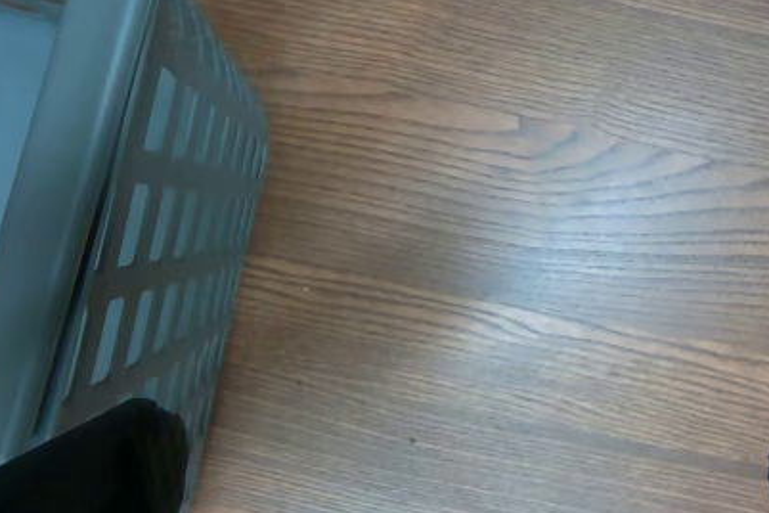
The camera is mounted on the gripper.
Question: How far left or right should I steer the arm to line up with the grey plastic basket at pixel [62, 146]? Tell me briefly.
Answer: Something like 0.076 m left.

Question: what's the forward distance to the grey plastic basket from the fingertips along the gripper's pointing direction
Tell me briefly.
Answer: About 0.039 m, forward only.

